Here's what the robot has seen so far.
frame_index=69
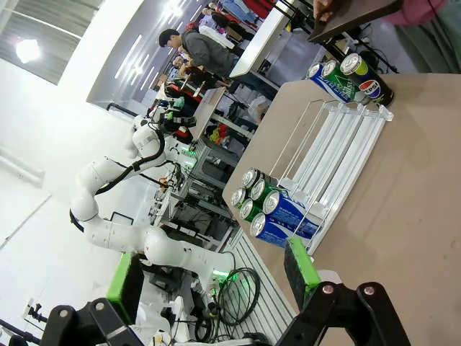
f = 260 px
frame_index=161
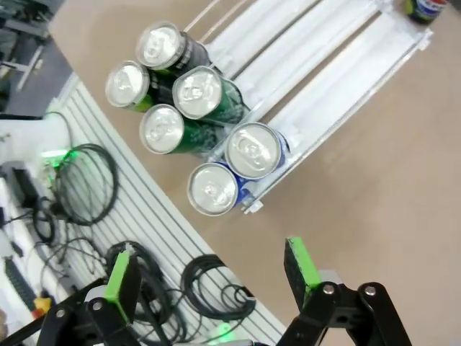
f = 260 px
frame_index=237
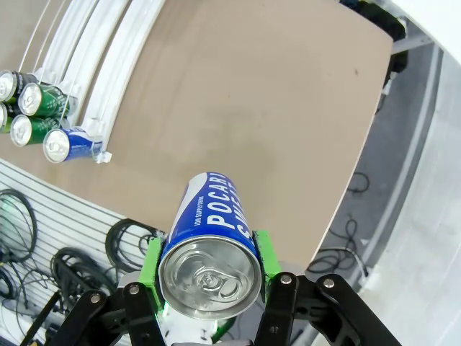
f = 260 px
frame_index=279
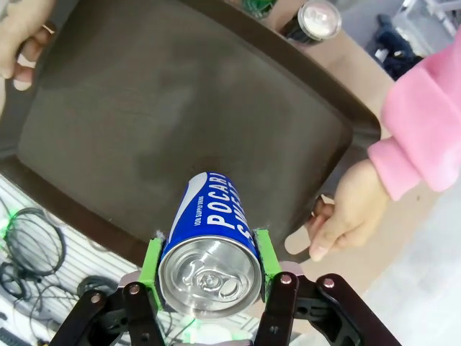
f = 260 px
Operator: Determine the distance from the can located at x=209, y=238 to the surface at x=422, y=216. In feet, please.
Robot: 2.1
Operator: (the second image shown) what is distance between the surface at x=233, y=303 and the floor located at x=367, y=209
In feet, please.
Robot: 1.3
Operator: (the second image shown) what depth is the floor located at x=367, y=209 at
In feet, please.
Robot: 1.1
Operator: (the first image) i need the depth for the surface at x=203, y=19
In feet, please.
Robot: 14.9
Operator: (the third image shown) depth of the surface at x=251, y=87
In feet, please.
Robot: 1.6
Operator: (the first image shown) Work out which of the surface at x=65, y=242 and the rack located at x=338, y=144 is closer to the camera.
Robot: rack located at x=338, y=144
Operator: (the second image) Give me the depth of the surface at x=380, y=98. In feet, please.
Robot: 1.0
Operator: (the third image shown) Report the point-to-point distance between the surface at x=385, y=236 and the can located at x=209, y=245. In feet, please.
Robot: 6.0
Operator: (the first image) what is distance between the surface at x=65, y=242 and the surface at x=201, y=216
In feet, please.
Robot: 6.3
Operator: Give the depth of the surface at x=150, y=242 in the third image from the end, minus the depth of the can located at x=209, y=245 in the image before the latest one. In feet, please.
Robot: 1.7
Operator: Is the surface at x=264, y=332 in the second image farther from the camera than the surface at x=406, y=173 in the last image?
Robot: yep
